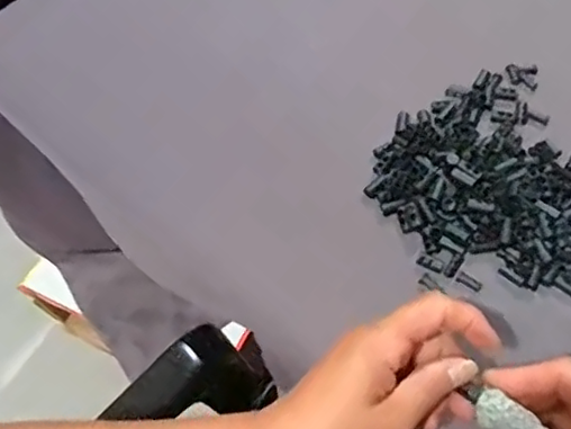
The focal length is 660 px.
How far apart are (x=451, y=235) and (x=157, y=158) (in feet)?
1.27

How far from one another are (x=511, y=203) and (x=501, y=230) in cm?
2.0

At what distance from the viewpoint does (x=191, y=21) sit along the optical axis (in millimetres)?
680

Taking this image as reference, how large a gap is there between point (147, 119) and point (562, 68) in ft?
1.39

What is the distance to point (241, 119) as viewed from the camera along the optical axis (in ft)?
2.41

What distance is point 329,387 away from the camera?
334 mm

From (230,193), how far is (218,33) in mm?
176

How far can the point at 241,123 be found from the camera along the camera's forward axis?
737mm

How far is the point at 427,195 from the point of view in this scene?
1.480 ft

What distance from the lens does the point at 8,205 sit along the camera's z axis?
789 mm

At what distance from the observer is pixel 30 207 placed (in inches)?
31.24

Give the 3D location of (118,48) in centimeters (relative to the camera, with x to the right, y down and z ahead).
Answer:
(-16.3, -16.7, 66.5)

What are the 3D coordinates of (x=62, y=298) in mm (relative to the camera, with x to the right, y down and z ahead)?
(-294, 110, 928)

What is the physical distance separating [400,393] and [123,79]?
1.545 feet

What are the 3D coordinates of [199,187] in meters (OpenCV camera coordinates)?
(-0.092, -0.032, 0.745)

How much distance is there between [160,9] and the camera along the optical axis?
663mm

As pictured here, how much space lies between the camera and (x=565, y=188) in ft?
1.47
